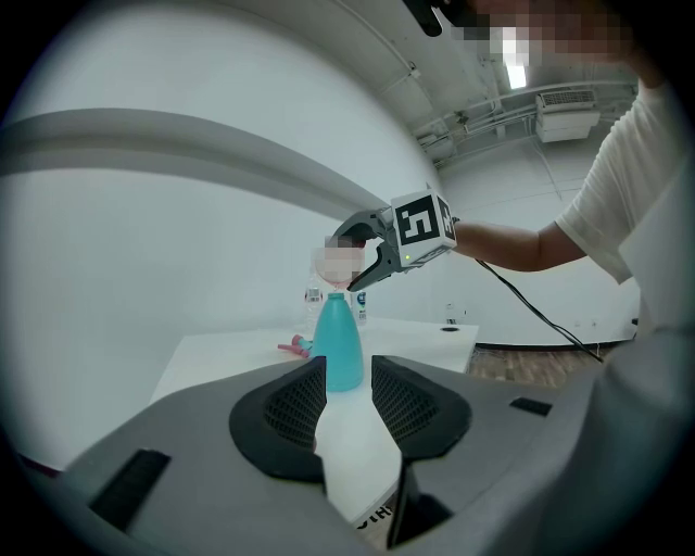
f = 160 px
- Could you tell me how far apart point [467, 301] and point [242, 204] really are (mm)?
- 2702mm
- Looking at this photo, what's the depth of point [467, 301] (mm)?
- 2063mm
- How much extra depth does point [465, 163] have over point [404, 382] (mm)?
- 1974mm
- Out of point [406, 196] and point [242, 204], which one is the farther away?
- point [242, 204]
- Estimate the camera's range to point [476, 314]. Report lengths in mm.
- 1959mm
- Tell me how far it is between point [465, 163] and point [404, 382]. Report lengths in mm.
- 3377mm
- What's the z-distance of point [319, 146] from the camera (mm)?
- 652mm
